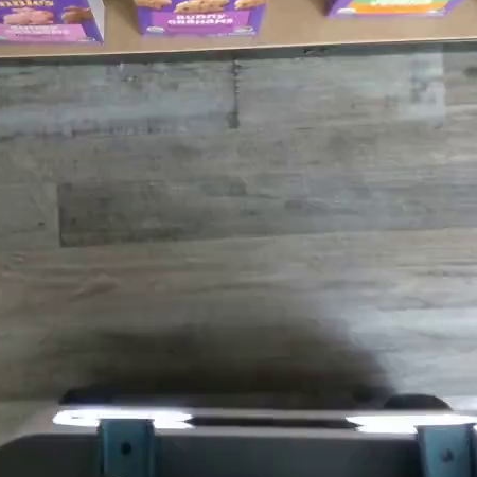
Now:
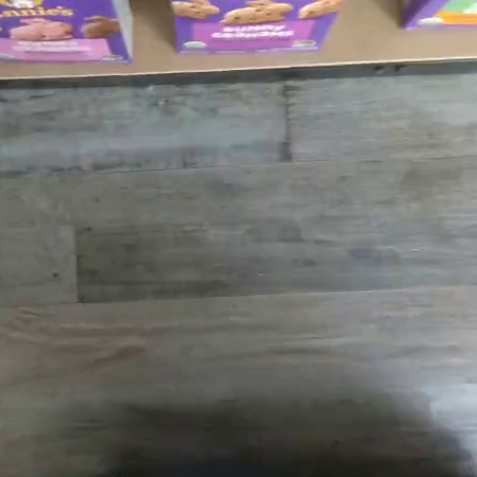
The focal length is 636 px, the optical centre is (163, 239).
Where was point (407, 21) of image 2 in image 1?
[329, 11]
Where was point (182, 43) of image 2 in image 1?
[145, 28]
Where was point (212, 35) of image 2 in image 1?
[168, 22]
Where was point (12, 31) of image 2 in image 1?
[5, 17]
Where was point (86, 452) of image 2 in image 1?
[67, 370]
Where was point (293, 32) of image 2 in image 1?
[232, 20]
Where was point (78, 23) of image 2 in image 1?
[58, 12]
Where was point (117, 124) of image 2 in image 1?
[92, 97]
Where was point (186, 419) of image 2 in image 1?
[150, 342]
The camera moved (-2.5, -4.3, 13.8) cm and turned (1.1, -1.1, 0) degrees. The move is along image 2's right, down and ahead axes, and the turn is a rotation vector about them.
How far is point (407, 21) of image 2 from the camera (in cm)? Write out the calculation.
In image 1: (329, 11)
Lens distortion: small
Without the rotation = (329, 11) rotated by (-1.1, 1.1, 0) degrees = (341, 24)
Parallax in x = 341 − 407 = -66 px
Pixels from centre = 341 − 163 = 178 px
Depth = (focal length × move right − pixels from centre × move ahead) ÷ parallax = (636 × (-2.5) − 178 × 13.8) ÷ (-66) = (-1590 − 2456.4) ÷ (-66) = -4046.4 ÷ (-66) = 61.3 cm
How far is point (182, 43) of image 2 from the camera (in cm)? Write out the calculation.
In image 1: (145, 28)
Lens distortion: small
Without the rotation = (145, 28) rotated by (-1.1, 1.1, 0) degrees = (157, 42)
Parallax in x = 157 − 182 = -25 px
Pixels from centre = 157 − 163 = -6 px
Depth = (focal length × move right − pixels from centre × move ahead) ÷ parallax = (636 × (-2.5) − (-6) × 13.8) ÷ (-25) = (-1590 − (-82.8)) ÷ (-25) = -1507.2 ÷ (-25) = 60.3 cm
